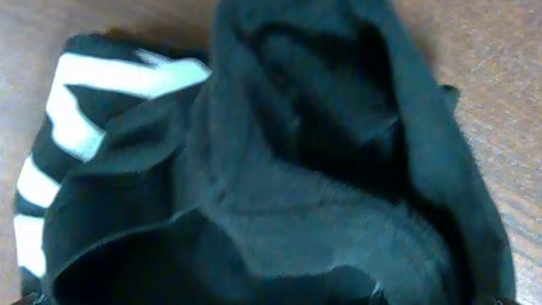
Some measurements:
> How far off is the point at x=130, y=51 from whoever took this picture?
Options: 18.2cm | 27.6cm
18.2cm
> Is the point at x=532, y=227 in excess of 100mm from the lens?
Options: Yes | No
Yes
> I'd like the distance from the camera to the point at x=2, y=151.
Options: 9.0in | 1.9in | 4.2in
9.0in
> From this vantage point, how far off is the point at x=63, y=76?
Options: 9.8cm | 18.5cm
18.5cm
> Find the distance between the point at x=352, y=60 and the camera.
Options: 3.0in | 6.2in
6.2in
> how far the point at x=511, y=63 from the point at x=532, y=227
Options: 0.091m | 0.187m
0.091m
